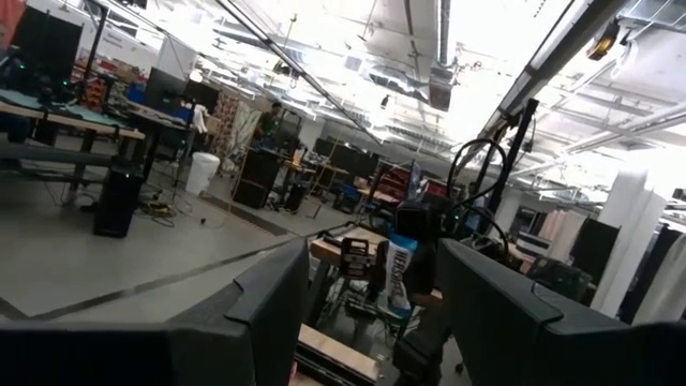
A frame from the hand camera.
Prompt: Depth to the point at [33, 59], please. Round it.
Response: Somewhere near 2.97 m.

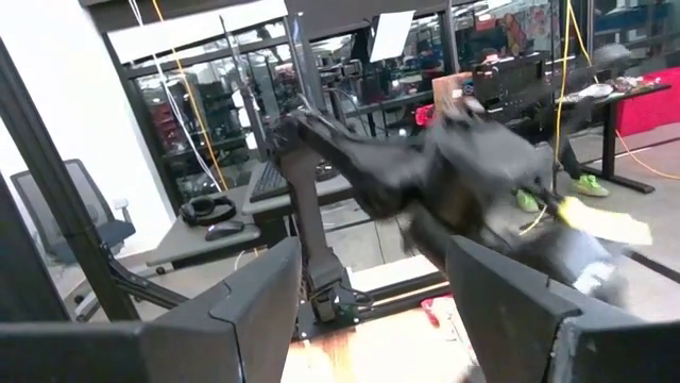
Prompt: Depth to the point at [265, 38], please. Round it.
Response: Somewhere near 3.35 m.

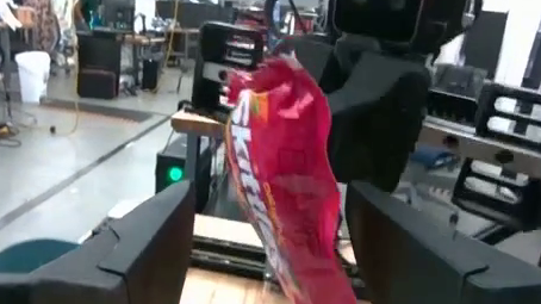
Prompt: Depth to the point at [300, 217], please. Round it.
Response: Somewhere near 0.10 m.

